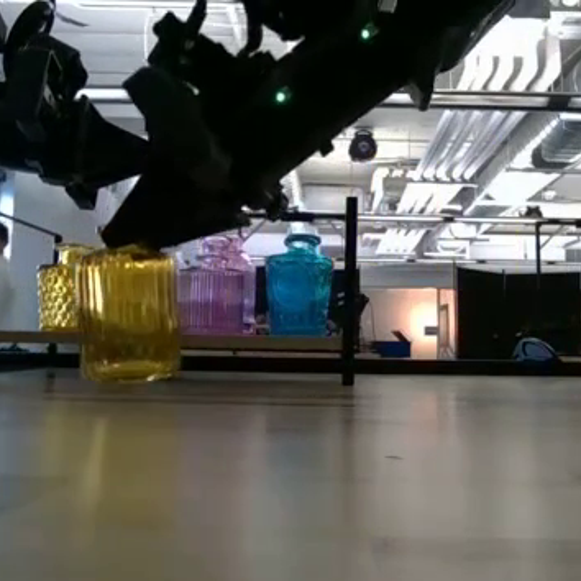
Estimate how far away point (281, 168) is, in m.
0.324
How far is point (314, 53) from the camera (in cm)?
30.2
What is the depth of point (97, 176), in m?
0.447
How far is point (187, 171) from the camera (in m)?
0.245
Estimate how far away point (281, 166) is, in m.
0.323
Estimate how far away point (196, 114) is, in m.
0.242
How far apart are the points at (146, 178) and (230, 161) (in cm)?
7.5
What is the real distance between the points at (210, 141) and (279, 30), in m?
0.135
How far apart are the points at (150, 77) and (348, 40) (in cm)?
11.7
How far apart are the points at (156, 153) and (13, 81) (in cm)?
12.9
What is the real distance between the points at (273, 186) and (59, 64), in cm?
18.2
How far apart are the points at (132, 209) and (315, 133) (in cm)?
11.8
